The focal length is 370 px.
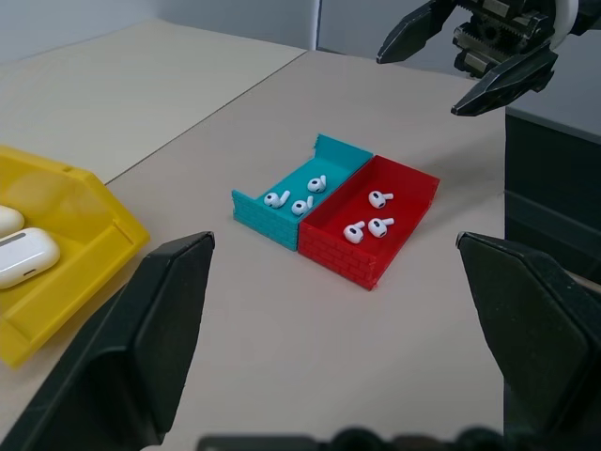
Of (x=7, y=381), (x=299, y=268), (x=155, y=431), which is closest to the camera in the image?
(x=155, y=431)

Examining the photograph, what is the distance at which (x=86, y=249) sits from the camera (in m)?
0.24

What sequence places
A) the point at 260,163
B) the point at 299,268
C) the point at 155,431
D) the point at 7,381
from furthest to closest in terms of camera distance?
the point at 260,163, the point at 299,268, the point at 7,381, the point at 155,431

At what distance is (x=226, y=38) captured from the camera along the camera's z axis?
29.72 inches

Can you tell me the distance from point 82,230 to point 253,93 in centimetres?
36.0

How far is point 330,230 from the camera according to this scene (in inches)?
13.03

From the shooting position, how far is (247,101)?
21.08 inches

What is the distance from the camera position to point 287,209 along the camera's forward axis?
0.35 meters

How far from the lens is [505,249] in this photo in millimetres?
83

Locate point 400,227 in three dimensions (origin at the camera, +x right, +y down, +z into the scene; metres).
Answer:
(0.091, 0.001, 0.341)

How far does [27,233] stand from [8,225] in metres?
0.02

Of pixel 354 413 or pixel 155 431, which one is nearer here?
pixel 155 431

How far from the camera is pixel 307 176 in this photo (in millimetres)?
394

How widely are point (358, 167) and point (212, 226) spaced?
6.63 inches

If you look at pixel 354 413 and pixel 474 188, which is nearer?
pixel 354 413

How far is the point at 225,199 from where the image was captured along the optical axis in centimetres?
36.1

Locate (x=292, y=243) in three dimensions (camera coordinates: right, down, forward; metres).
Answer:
(-0.008, 0.014, 0.307)

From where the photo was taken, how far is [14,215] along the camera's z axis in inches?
11.17

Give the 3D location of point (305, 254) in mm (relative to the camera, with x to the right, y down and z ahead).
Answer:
(3, 22, 305)

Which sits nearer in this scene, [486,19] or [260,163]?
[486,19]

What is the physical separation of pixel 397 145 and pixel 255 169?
0.18m

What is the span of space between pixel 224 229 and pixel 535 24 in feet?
0.88

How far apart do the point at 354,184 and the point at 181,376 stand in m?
0.31
